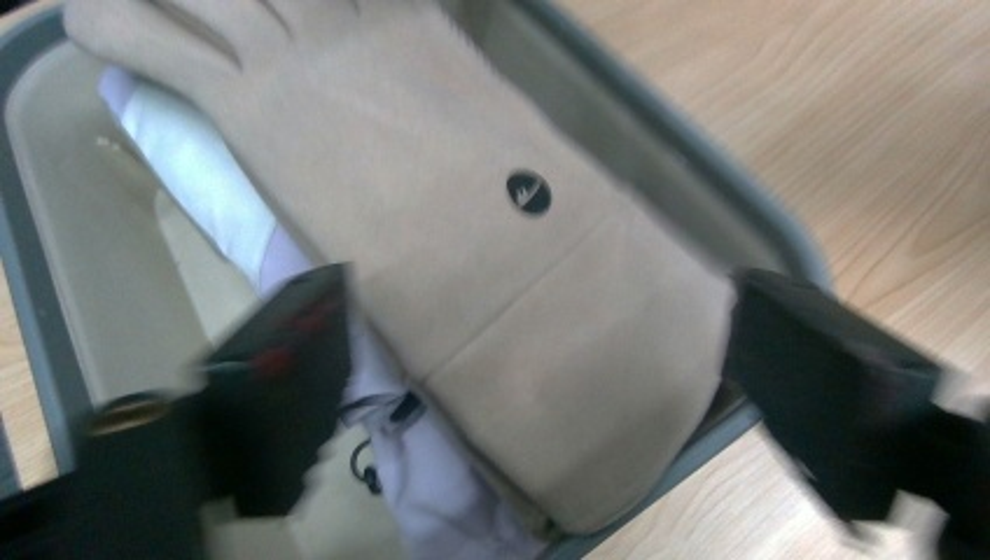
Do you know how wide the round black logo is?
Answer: 12 millimetres.
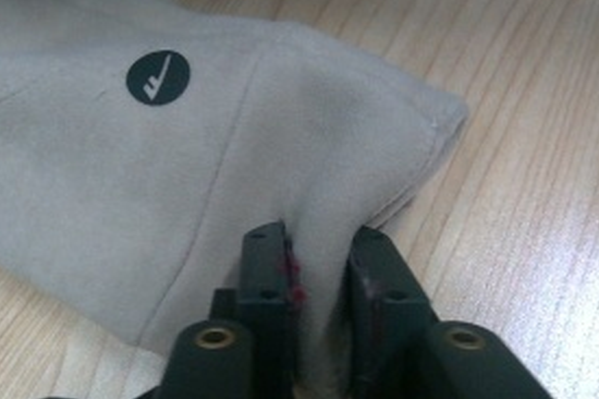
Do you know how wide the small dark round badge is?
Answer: 19 millimetres.
